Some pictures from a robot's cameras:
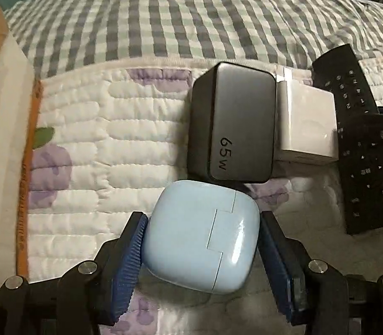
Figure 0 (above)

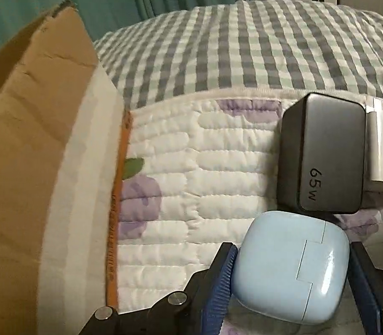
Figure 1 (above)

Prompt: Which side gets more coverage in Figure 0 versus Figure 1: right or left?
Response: Right.

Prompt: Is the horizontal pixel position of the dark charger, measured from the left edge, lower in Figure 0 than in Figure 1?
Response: Yes.

